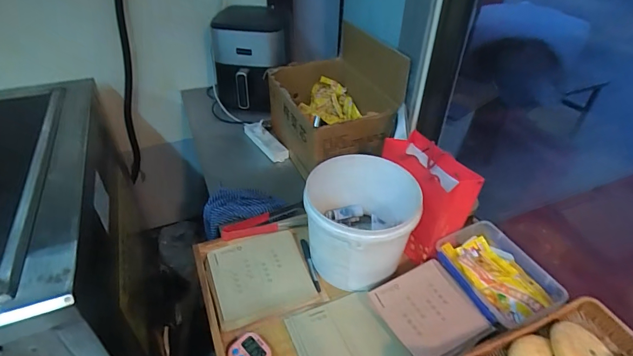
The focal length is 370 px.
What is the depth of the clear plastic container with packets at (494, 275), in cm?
71.6
